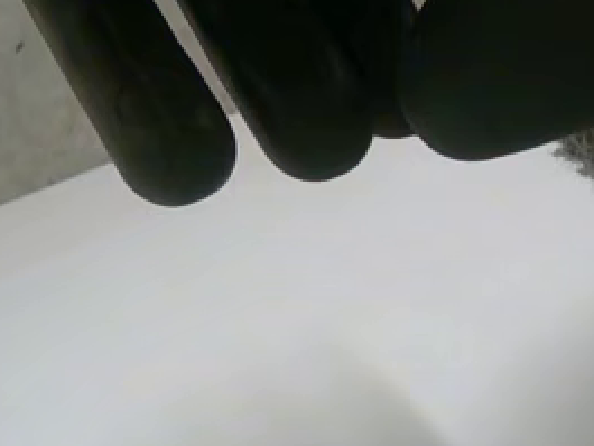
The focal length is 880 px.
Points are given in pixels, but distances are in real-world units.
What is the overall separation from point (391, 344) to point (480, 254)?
6.4 centimetres

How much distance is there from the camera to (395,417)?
0.30 m

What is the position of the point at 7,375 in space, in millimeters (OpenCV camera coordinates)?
(-129, 69, 419)

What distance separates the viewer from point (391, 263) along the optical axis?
397 millimetres

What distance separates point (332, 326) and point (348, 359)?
0.089ft

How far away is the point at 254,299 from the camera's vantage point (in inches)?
16.10

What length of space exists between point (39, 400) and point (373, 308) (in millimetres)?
146

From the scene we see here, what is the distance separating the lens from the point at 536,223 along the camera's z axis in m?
0.38

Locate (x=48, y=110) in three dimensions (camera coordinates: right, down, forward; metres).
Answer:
(-0.176, -0.081, 0.655)

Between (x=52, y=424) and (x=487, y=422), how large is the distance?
0.591 feet

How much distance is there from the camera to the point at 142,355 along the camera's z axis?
39.6 centimetres

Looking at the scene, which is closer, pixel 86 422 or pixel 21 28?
pixel 86 422

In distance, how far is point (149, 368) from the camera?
385mm

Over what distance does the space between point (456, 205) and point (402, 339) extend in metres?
0.11

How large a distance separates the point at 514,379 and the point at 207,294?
0.18 m

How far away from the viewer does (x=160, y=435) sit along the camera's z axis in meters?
0.34

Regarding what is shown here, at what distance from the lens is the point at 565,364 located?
0.29m

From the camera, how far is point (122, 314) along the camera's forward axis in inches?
17.23

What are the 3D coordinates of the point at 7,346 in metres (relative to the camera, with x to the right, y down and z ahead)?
(-0.137, 0.059, 0.445)
